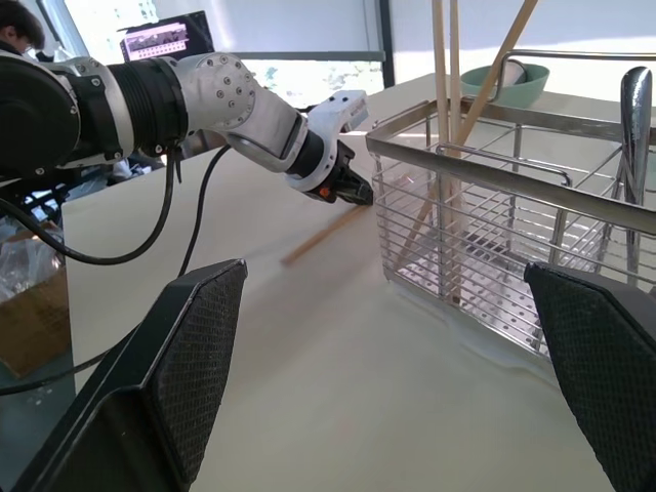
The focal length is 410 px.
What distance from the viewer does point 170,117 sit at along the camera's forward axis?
283 millimetres

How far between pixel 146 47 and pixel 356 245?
132.8 centimetres

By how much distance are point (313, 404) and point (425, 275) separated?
0.148 meters

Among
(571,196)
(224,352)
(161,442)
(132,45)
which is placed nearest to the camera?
(161,442)

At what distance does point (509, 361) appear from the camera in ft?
0.915

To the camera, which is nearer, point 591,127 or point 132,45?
point 591,127

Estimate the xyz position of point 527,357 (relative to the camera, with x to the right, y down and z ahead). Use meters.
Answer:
(0.139, 0.076, 0.276)

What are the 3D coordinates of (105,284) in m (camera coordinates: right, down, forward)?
(-0.240, 0.043, 0.441)

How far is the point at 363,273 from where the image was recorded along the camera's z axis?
38.3 centimetres

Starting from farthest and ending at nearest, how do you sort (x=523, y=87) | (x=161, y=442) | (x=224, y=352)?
(x=523, y=87)
(x=224, y=352)
(x=161, y=442)

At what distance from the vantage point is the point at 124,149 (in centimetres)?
26.7

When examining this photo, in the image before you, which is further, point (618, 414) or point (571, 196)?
point (571, 196)

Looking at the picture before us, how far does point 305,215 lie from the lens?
1.591 ft

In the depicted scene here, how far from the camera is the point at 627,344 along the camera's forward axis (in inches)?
2.57

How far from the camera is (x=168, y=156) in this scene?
306 millimetres

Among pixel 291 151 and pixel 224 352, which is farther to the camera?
pixel 291 151

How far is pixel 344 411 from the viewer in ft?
0.886

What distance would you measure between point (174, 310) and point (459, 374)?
0.252m

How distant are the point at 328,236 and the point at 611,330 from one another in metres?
0.376

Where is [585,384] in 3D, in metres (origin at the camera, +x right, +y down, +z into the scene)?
(0.050, 0.026, 0.076)

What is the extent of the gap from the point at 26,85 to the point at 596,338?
26.3 cm

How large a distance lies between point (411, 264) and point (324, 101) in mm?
183

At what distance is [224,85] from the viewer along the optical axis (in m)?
0.299
